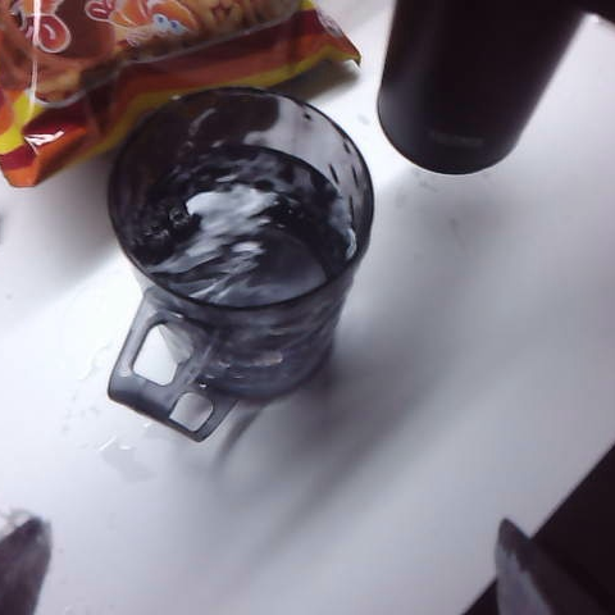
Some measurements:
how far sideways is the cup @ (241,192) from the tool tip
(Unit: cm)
Left: 2 centimeters

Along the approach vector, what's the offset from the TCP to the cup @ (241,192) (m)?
0.13 meters

